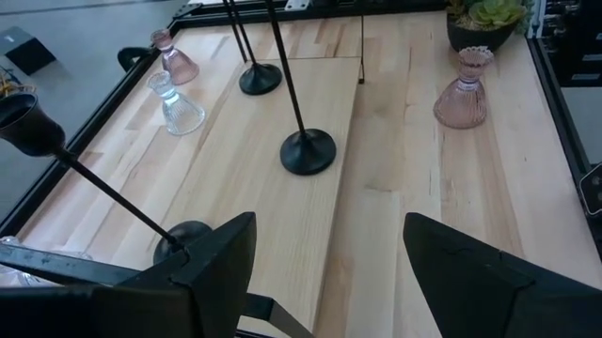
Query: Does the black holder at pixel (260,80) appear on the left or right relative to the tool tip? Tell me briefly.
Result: Should be left.
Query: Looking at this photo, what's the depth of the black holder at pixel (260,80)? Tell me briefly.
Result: About 465 mm from the camera.
